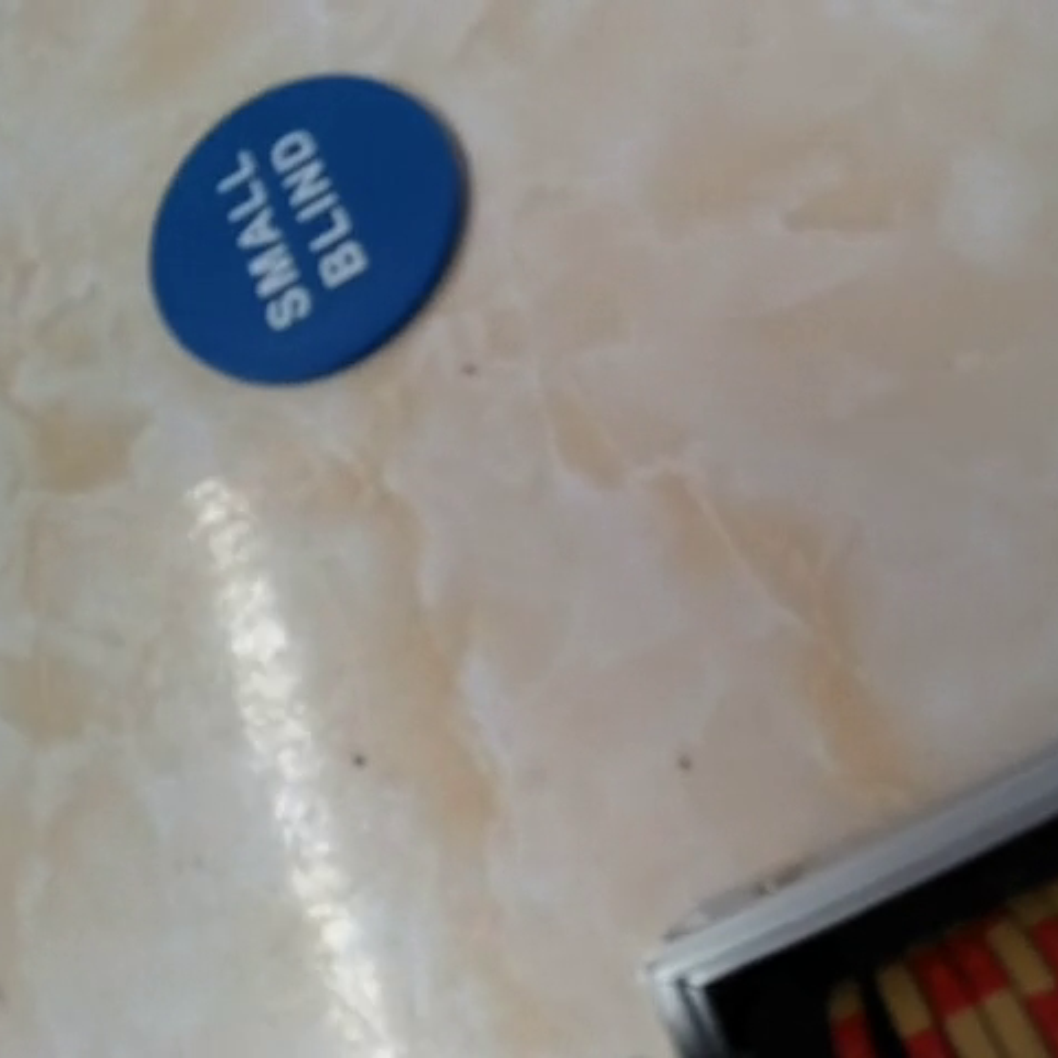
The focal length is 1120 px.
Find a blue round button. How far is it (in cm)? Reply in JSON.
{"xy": [309, 225], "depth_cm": 15.4}
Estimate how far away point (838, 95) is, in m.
0.152
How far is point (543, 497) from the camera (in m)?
0.146
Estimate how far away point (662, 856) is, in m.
0.135
